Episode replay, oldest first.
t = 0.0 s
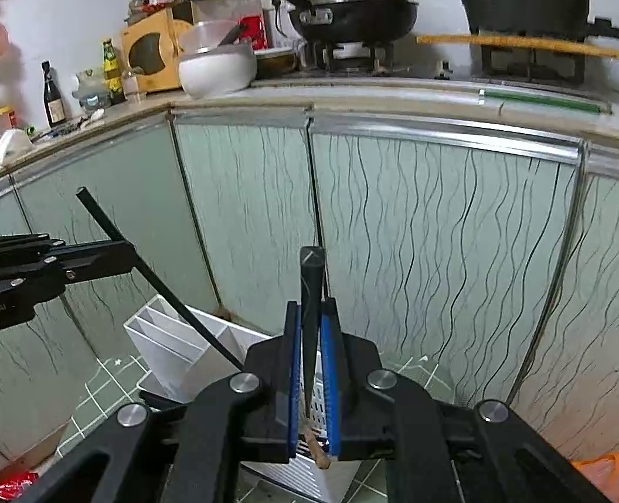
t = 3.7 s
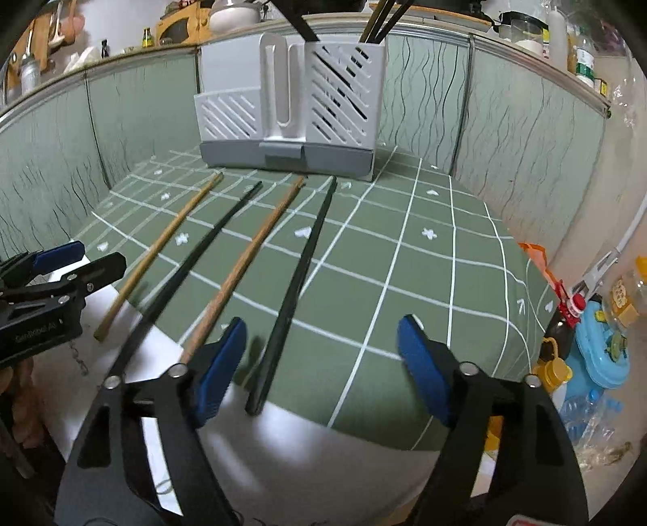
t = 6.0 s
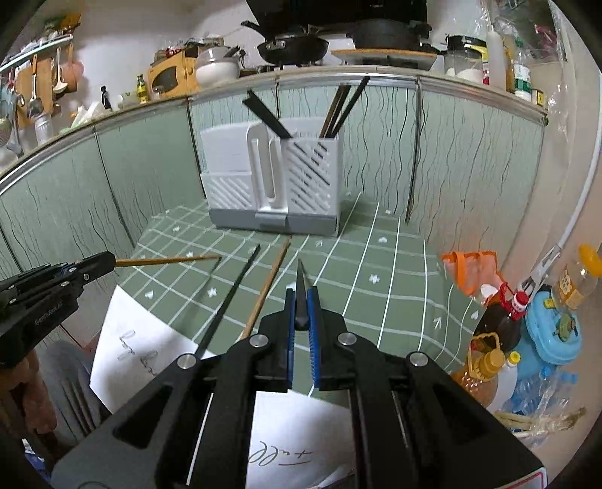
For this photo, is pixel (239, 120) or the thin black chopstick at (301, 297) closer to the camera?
thin black chopstick at (301, 297)
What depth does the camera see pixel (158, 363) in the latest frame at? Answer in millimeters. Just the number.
202
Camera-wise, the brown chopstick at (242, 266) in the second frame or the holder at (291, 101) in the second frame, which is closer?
brown chopstick
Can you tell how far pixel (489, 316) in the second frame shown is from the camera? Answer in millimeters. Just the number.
141
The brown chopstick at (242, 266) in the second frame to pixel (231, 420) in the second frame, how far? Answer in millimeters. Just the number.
103
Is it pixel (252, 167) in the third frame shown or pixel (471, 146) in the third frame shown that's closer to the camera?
pixel (252, 167) in the third frame shown
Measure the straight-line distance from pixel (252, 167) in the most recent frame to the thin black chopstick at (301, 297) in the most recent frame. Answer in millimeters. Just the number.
277
